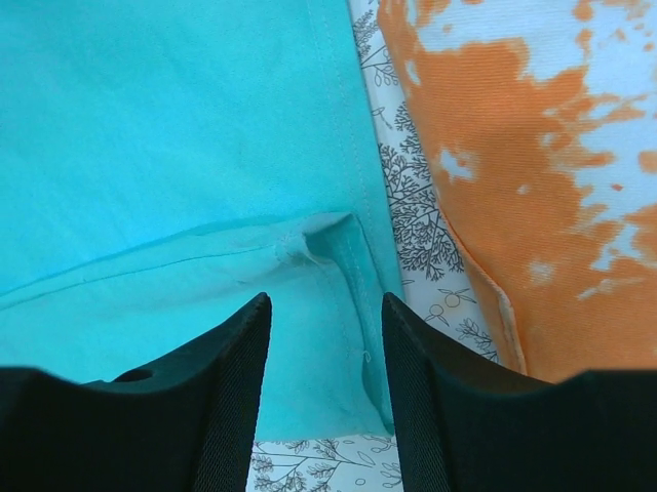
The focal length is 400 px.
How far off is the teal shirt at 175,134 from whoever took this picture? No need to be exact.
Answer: 0.21 m
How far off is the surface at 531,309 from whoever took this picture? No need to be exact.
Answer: 0.14 m
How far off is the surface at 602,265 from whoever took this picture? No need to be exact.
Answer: 0.12 m
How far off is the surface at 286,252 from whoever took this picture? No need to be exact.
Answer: 0.19 m
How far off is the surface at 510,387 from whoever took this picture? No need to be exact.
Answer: 0.07 m
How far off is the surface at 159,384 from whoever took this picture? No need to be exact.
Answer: 0.07 m
